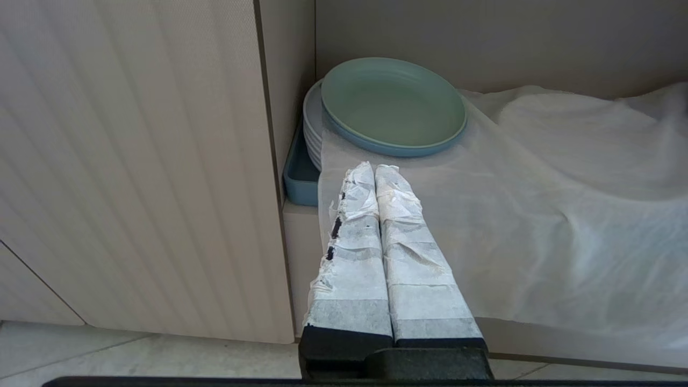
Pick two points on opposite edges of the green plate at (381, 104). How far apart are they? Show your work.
Physical span ≈ 18.6 cm
Opposite edges: (321, 91), (466, 124)
Span in the image = √((466 − 321)² + (124 − 91)²) = 149 px
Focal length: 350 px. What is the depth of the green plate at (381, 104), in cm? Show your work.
Depth = focal length × physical span / span in the image = 350 × 18.6 / 149 = 43.7 cm
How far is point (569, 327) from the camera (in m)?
0.508
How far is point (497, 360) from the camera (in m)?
0.721
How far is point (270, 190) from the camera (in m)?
0.352
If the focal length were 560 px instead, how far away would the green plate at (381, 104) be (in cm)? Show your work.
Depth = focal length × physical span / span in the image = 560 × 18.6 / 149 = 69.9 cm
